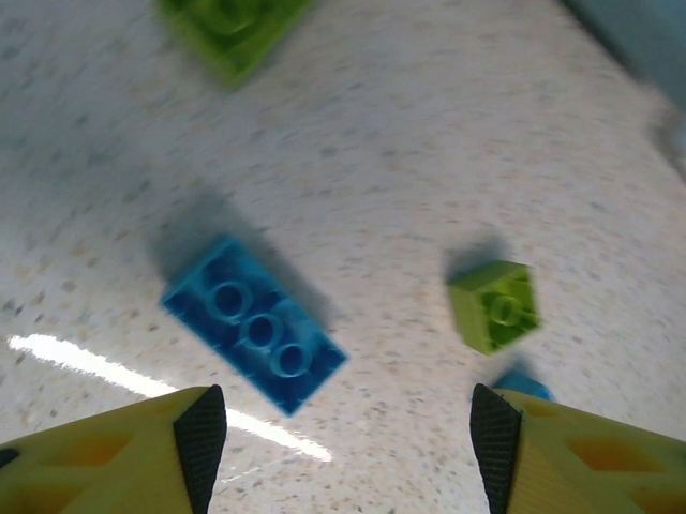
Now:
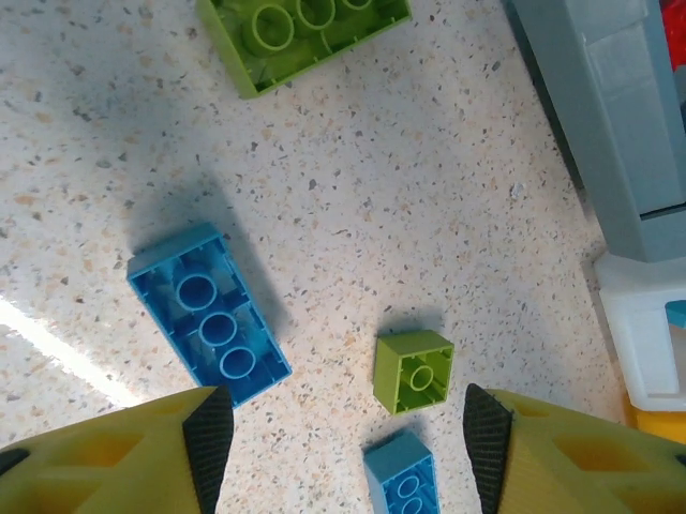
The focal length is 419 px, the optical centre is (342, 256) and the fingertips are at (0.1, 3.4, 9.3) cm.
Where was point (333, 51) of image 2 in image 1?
[294, 12]
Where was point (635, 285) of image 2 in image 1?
out of view
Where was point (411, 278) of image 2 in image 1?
[462, 214]
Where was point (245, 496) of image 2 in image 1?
[368, 476]
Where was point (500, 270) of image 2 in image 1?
[557, 176]
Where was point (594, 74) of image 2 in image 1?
out of view
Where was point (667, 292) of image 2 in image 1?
out of view
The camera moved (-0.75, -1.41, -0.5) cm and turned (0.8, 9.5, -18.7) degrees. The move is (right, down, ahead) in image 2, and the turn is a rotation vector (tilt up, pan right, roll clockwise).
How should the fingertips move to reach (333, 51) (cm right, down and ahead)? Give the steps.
Same point in image 1: (294, 12)
Lens distortion: small
With the camera's turn undone = (294, 12) rotated by (-0.8, -9.5, 18.7) degrees = (306, 2)
Parallax in y = 2 - 51 = -49 px
Pixels from centre = 2 - 256 = -254 px
Depth = (focal length * move down - pixels from centre * move ahead) / parallax = (419 * (-1.41) - (-254) * (-0.5)) / (-49) = (-590.79 - 127) / (-49) = -717.79 / (-49) = 14.6 cm
Right of the camera = (x - centre x) * depth / focal length = (333 - 342) * 14.6 / 419 = -0.3 cm
Down from the camera = (y - centre y) * depth / focal length = (51 - 256) * 14.6 / 419 = -7.1 cm
Offset = (right, down, depth) - fingertips = (-0.3, -7.1, 14.6) - (0.1, 3.4, 9.3) = (-0.4, -10.5, 5.3) cm
Would closing now pinch that exact spot? no
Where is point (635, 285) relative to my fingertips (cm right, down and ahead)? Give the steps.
Same point in image 1: out of view, so can't triangulate
Estimated depth: about 22.7 cm
Right of the camera: about 16.1 cm
Down from the camera: about 1.6 cm
Offset = (right, down, depth) - fingertips = (16.1, 1.6, 22.7) - (0.1, 3.4, 9.3) = (16.0, -1.8, 13.4) cm
Would closing now pinch that exact spot? no
